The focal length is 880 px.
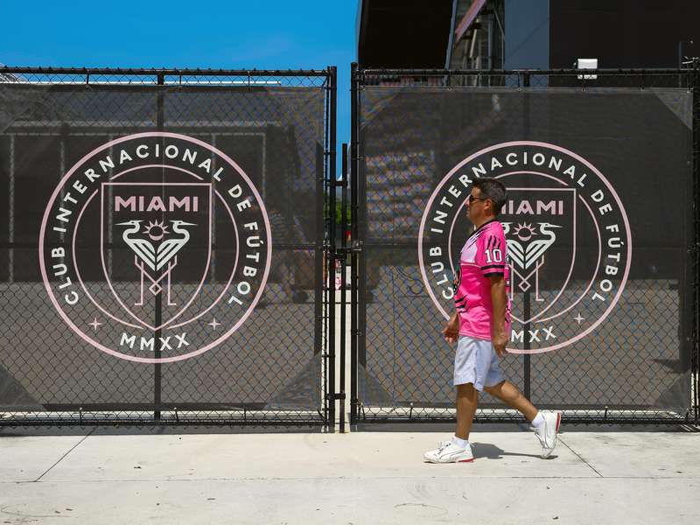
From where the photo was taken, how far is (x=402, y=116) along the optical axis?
657 cm

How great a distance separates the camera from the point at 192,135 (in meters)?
6.48

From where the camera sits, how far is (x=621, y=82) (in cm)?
1378

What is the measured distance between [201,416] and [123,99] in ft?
8.07

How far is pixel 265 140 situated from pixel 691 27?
1045cm

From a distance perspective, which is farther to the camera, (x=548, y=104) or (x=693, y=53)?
(x=693, y=53)

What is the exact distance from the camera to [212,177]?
648 centimetres

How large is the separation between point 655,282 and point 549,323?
88 centimetres

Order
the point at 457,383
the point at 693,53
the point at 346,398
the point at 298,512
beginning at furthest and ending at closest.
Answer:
the point at 693,53 → the point at 346,398 → the point at 457,383 → the point at 298,512

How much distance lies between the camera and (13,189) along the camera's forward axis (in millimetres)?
6449

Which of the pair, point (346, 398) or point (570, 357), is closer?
point (570, 357)

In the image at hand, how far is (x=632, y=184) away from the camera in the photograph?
669cm

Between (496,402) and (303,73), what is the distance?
282 cm

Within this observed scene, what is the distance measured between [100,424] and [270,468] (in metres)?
1.67

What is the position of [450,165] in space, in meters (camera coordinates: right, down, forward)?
(0.74, -0.72, 6.58)

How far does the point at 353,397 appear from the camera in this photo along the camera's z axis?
6.56 meters

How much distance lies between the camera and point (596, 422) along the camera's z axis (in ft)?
21.9

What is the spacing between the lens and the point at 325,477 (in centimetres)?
538

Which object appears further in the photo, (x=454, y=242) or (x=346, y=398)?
(x=346, y=398)

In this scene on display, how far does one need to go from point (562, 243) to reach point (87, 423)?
3.77 meters

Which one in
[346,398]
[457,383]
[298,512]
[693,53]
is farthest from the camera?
[693,53]

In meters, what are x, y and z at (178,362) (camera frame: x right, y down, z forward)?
(-1.25, 0.73, 6.43)

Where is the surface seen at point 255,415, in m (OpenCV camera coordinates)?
(-0.73, 1.17, 6.78)
